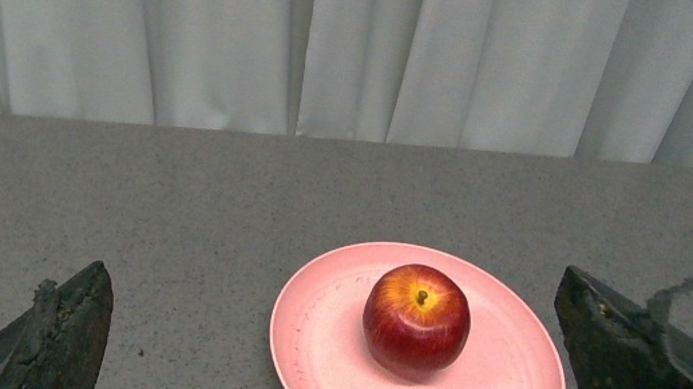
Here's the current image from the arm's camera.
the apple width, estimated:
7.5cm
